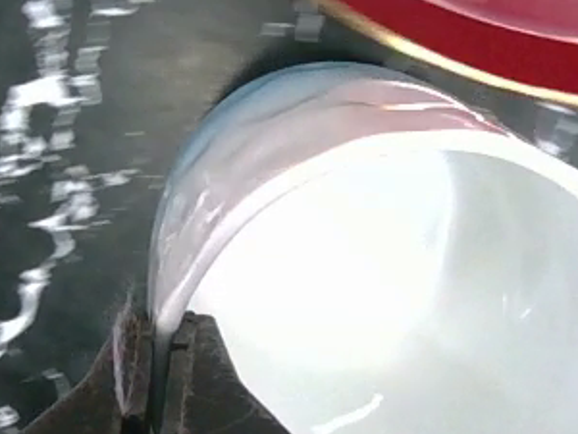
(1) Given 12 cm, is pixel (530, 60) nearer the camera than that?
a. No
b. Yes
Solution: a.
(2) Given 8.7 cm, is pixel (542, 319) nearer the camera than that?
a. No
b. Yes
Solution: a.
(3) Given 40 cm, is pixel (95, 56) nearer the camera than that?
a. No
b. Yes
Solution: b.
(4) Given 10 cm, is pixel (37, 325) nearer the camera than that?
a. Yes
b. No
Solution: b.
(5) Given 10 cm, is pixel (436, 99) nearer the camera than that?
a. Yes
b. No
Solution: b.
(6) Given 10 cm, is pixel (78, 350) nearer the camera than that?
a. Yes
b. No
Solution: b.
